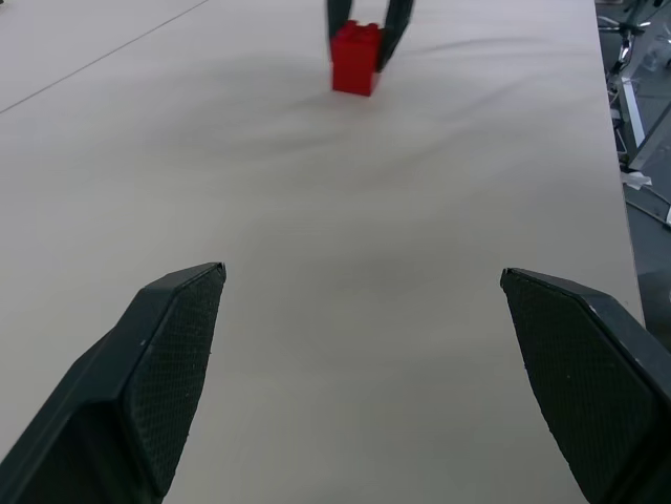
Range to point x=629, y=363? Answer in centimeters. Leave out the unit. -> 6.1
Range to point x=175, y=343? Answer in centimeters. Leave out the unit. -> 7.1
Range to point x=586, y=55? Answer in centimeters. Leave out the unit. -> 36.6
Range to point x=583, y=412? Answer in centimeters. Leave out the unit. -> 7.0
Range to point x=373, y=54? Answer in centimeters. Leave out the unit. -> 26.9
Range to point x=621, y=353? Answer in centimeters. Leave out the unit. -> 6.3
